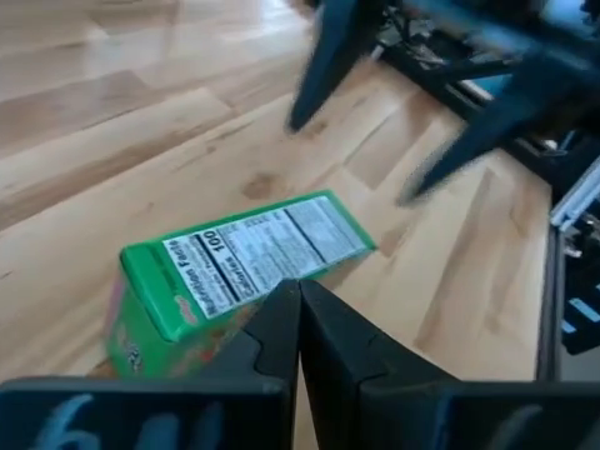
If I'm looking through this camera, how far away is point (x=224, y=21)? Tell me briefly.
Close to 449 millimeters.
Give the 3D distance separating point (x=224, y=21) and point (x=514, y=25). Tell me briefly.
Roughly 355 millimeters in a straight line.
is point (x=43, y=115) more distant from the lens than point (x=488, y=219)
Yes or no?
No
Which one is less deep in the scene, point (x=249, y=430) or point (x=514, y=25)? Tell me briefly.
I'd say point (x=249, y=430).
Guess how far point (x=304, y=38) is from the lens. Tell me briefly.
It's about 519 millimeters away.
how far is it point (x=304, y=38) to point (x=488, y=219)
Tell me briefly.
Roughly 312 millimeters.
